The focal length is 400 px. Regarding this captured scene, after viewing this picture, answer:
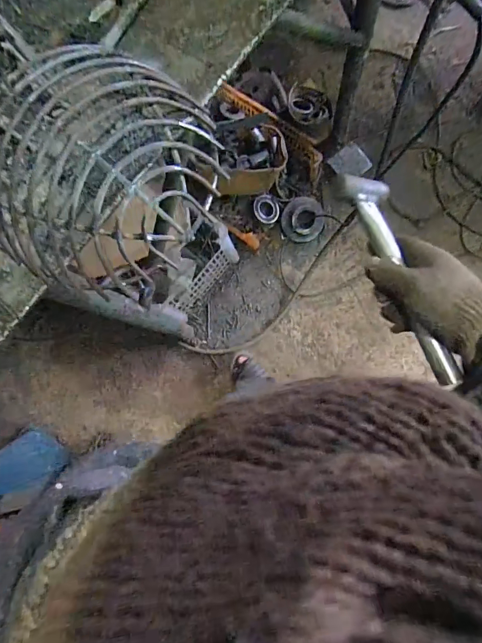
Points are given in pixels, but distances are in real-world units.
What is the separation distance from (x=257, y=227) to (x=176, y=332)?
0.455 metres

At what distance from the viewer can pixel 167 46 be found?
457 mm

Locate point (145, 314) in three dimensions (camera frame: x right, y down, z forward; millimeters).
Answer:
(-202, -15, 849)

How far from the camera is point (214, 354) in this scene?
133.2cm

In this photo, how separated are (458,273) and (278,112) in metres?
1.065

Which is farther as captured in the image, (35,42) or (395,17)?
(395,17)

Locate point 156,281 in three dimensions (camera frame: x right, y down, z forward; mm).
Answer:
(-250, -119, 1188)

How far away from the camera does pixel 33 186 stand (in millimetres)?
453

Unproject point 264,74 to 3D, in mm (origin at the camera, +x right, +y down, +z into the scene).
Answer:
(74, -781, 1273)

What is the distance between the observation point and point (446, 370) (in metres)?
0.388

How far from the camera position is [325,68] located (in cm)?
135.3

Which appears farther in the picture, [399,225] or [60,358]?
[60,358]

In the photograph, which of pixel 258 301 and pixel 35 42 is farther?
pixel 258 301

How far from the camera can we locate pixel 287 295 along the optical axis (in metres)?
1.325

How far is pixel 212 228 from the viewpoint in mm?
1153

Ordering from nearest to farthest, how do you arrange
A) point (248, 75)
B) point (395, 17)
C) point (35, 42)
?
point (35, 42)
point (395, 17)
point (248, 75)

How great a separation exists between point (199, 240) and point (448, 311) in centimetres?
88.5

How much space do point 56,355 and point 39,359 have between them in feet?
0.188

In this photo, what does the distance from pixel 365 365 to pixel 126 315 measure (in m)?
0.812

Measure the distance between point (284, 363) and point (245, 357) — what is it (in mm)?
130

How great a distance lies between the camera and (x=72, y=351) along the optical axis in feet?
4.715

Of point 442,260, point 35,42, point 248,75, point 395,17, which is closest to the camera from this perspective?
point 442,260

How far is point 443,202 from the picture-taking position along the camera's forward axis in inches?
50.74
